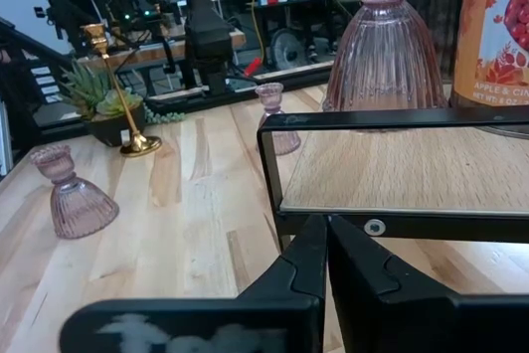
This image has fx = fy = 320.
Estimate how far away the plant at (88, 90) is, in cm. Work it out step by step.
Actual size ≈ 6.8 cm
Opposite edges: (68, 78), (102, 99)
Size in the image = sqrt((102 - 68)^2 + (99 - 78)^2) = 40 px
Distance = focal length * actual size / size in the image = 320 * 6.8 / 40 = 54.4 cm
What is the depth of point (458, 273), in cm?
25.8
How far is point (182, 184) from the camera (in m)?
0.431
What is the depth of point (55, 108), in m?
0.639
